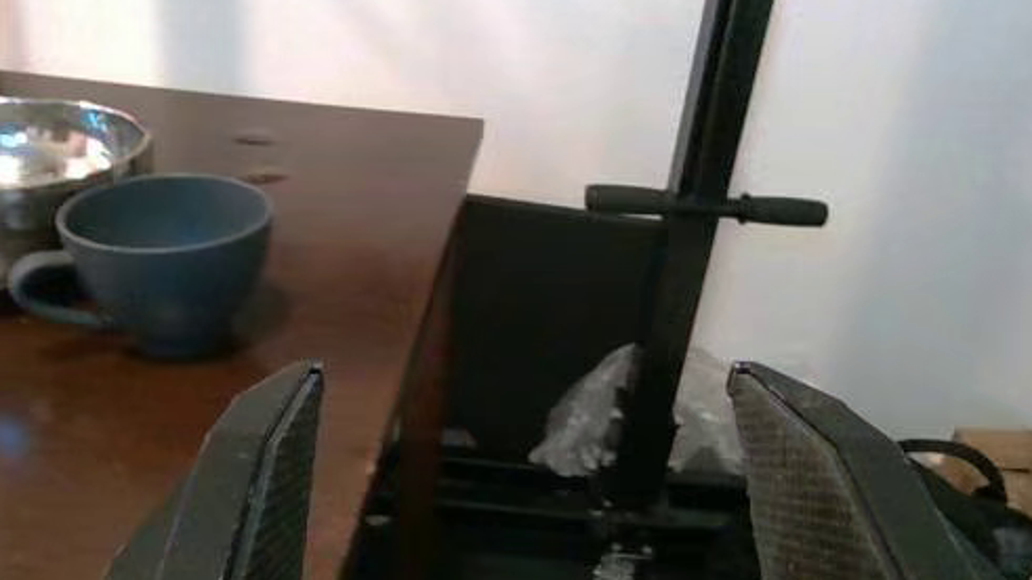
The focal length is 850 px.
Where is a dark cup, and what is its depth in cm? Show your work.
Position in the image: (150, 278)
Opposite edges: (57, 220), (250, 287)
Apparent span = sqrt((250 - 57)**2 + (287 - 220)**2) = 204 px
True span ~ 8.8 cm
Distance = focal length * true span / apparent span = 850 * 8.8 / 204 = 36.7 cm
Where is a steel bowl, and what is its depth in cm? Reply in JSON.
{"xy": [5, 158], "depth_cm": 49.9}
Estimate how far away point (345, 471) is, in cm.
32.6
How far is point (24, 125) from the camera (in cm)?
50.6
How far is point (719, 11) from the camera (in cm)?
83.2
